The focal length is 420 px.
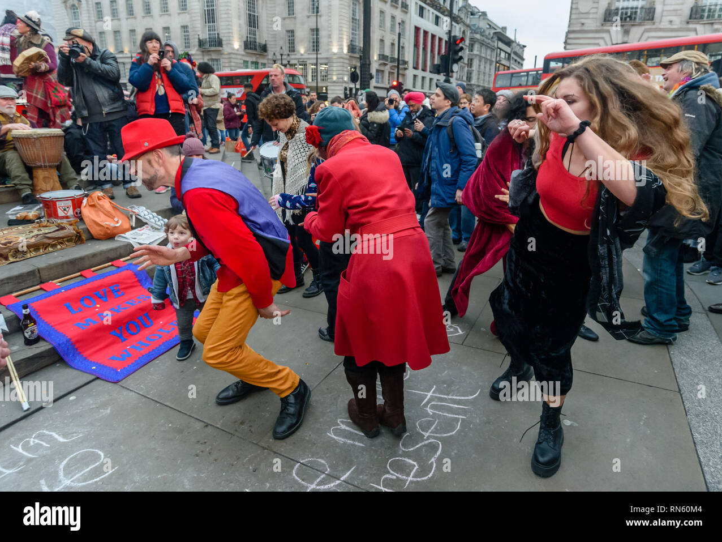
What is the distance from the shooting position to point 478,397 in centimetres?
298

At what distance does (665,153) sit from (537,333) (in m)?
1.02

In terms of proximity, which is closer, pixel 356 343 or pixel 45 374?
pixel 356 343

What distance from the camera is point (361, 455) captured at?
250 centimetres

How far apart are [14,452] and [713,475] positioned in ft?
13.0

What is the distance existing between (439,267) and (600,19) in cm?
3399

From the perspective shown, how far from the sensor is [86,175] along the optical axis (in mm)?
6149

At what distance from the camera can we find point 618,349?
11.5ft

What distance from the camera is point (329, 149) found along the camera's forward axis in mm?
2593

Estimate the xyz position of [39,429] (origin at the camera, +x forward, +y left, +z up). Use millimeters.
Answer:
(2754, 2085, -1027)

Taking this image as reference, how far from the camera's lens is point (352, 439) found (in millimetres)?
2629

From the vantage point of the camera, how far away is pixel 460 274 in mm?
3745

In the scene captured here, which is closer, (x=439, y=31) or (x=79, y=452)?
(x=79, y=452)

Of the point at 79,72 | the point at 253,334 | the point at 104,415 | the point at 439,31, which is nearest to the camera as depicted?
the point at 104,415

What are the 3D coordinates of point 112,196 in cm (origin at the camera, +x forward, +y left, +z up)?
(585, 342, 103)

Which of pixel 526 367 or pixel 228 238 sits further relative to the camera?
pixel 526 367

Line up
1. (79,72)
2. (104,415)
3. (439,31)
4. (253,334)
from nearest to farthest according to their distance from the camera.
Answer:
(104,415) → (253,334) → (79,72) → (439,31)

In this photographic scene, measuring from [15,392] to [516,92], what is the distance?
13.6 feet

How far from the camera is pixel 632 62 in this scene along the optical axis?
3070 mm

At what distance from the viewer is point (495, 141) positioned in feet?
10.2

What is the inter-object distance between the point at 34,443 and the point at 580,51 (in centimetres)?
2081

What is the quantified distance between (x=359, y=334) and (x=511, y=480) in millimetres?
1135

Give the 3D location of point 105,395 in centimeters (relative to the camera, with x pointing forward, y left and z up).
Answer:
(309, 186, -91)
